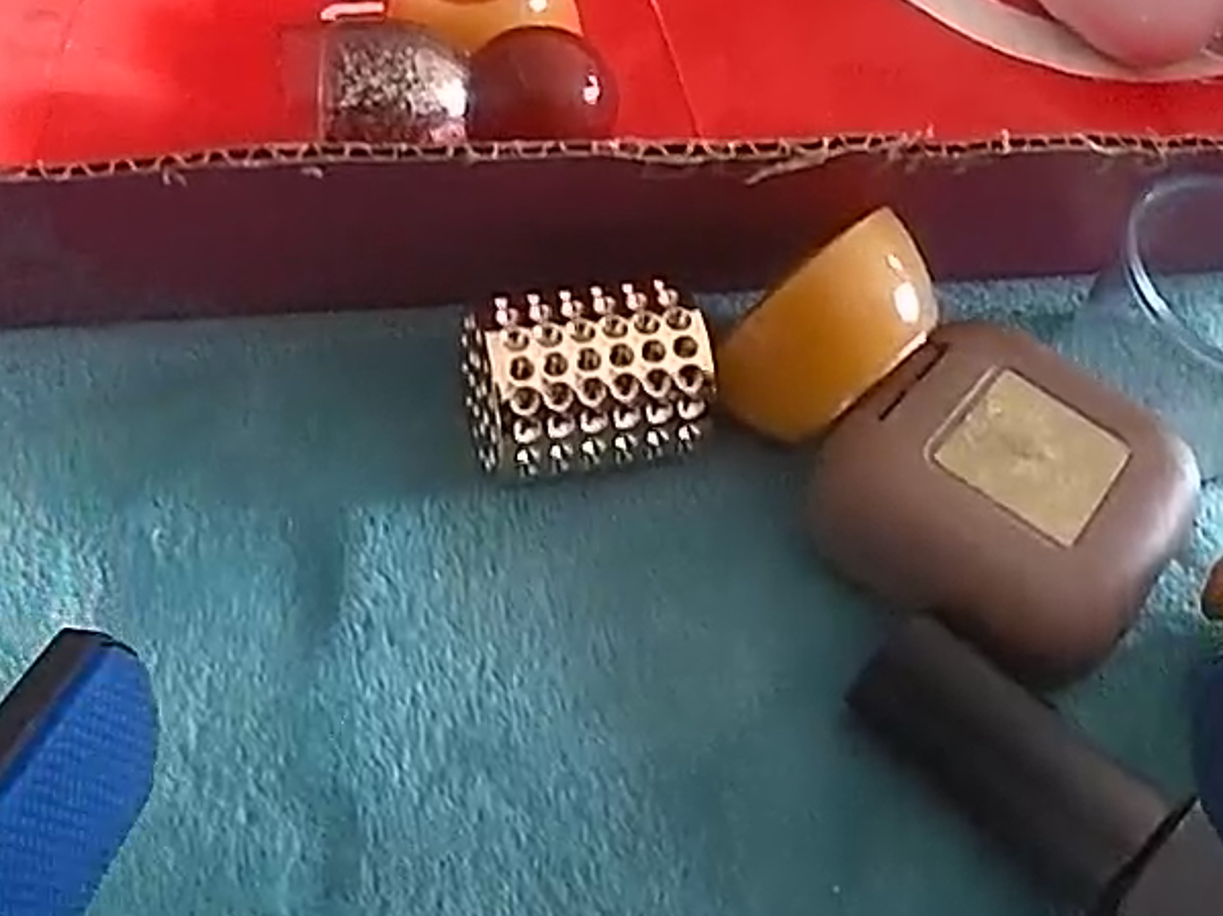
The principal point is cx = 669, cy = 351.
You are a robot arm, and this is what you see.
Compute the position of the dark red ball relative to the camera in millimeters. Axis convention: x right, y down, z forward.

(-19, -32, 200)

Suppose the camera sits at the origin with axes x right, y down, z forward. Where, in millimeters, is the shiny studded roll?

(-10, 12, 163)

